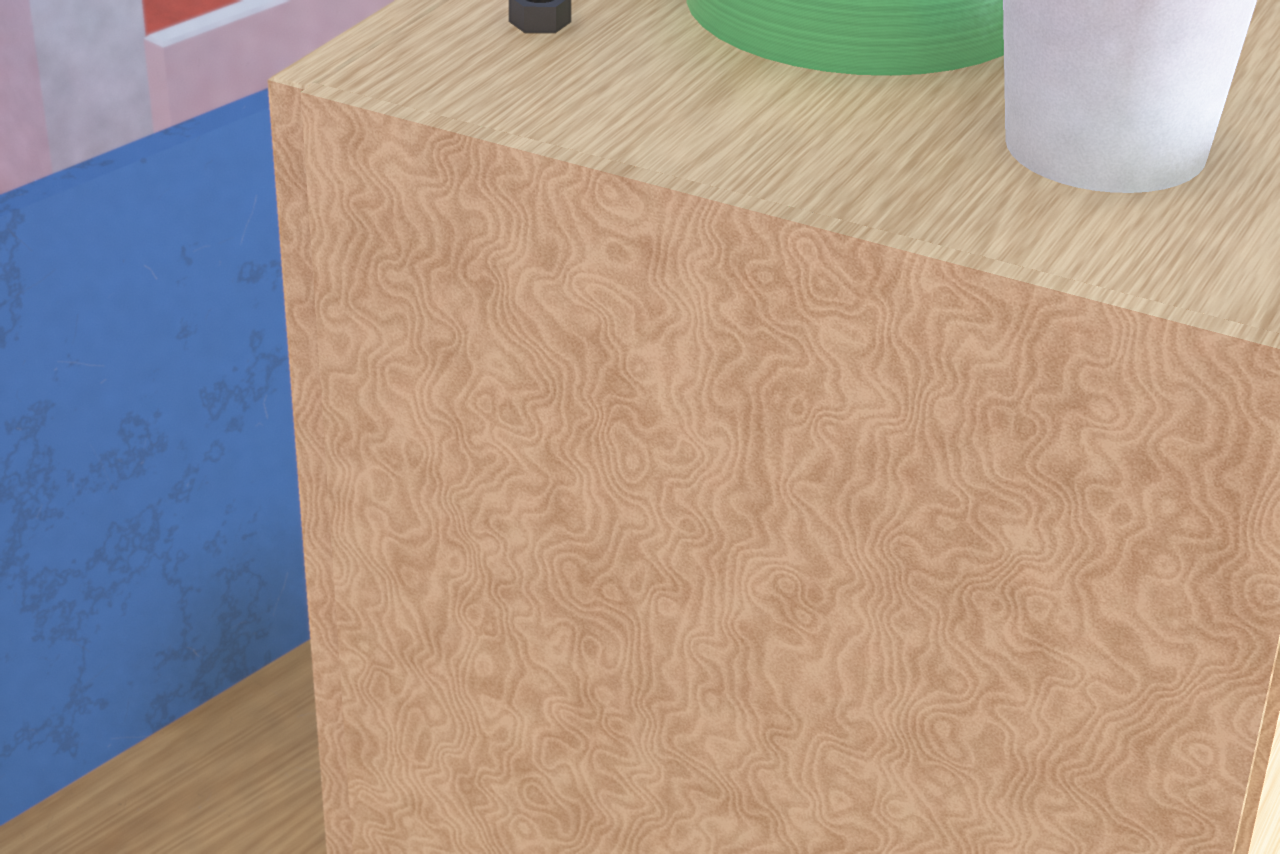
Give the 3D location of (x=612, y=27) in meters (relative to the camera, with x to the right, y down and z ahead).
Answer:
(-0.008, -0.118, 0.680)

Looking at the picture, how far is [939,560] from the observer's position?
2.001 ft

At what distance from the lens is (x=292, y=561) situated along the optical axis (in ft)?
4.649

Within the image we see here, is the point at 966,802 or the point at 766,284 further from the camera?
the point at 966,802

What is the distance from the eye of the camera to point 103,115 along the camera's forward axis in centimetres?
277.8

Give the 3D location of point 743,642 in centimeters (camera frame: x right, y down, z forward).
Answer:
(3.0, 6.1, 65.8)

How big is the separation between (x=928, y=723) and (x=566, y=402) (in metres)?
0.134

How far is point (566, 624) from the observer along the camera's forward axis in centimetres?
68.9

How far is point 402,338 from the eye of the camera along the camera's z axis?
0.665 metres

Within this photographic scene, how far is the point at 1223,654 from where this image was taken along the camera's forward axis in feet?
1.907

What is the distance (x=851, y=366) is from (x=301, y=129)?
174 mm

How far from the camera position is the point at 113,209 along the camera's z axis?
3.940 feet

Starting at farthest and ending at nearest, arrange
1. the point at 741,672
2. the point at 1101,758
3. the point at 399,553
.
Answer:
the point at 399,553, the point at 741,672, the point at 1101,758

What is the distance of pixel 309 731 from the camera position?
1.385 metres

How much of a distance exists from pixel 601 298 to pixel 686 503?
0.064 meters

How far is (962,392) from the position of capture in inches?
22.85

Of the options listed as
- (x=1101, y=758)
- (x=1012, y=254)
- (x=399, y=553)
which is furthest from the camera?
(x=399, y=553)

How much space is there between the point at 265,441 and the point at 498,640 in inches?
26.61

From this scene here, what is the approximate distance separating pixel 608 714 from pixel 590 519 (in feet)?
0.232

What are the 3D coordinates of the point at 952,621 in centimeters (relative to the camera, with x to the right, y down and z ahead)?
(8.4, 5.2, 61.8)

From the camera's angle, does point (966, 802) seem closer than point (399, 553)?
Yes

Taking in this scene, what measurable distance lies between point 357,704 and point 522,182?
0.714 feet
